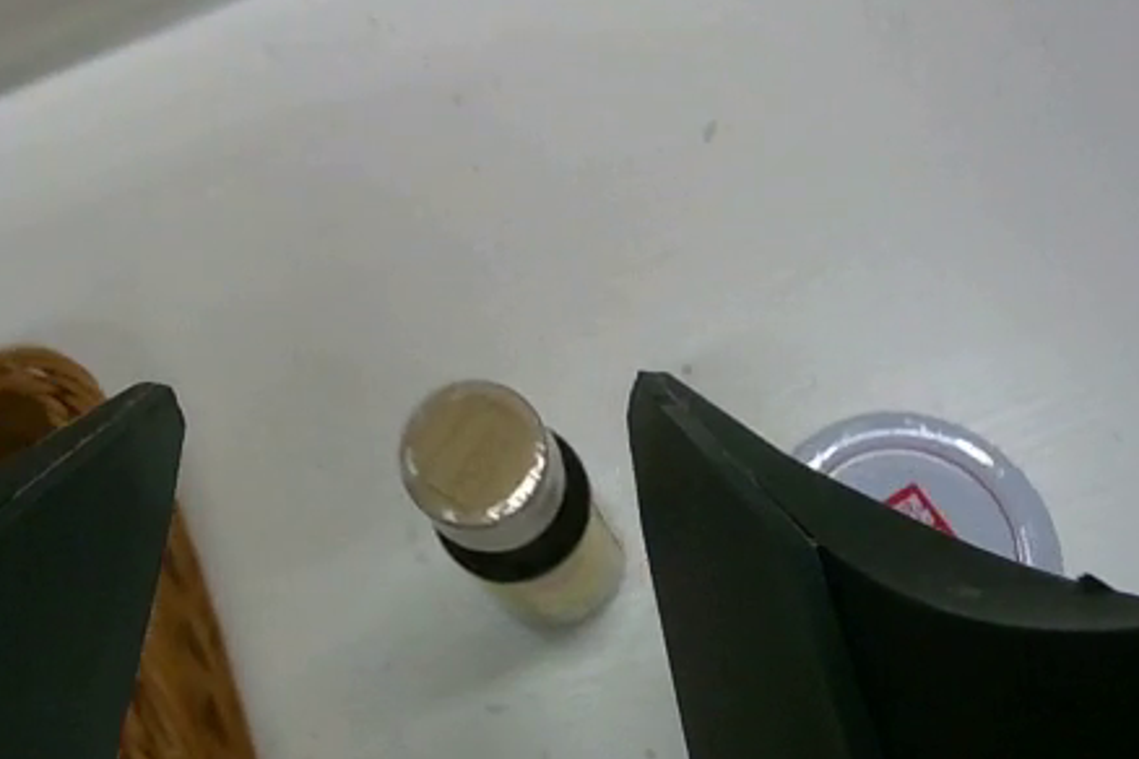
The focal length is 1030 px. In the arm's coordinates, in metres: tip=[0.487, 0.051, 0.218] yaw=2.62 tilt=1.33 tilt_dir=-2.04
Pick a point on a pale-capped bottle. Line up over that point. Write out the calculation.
Pale-capped bottle: at (497, 508)
Where the gripper would land: (460, 473)
Error right in the image ≈ 0.006 m
Error up in the image ≈ -0.007 m
Image right, in the arm's axes = (cos(yaw), sin(yaw)) = (cos(2.62), sin(2.62)) = (-0.867, 0.498)
Image up, in the arm's axes = (-sin(yaw), cos(yaw)) = (-0.498, -0.867)
Move = error right × image right + error up × image up = 0.006 × (-0.867, 0.498) + (-0.007) × (-0.498, -0.867) = (-0.002, 0.009) m
Goal = tip + move = (0.487, 0.051) + (-0.002, 0.009) = (0.485, 0.060) m
Distance to move = √((-0.002)² + 0.009²) = 0.009 m
Lined up already (within 0.02 m)? 0.009 < 0.02, so yes
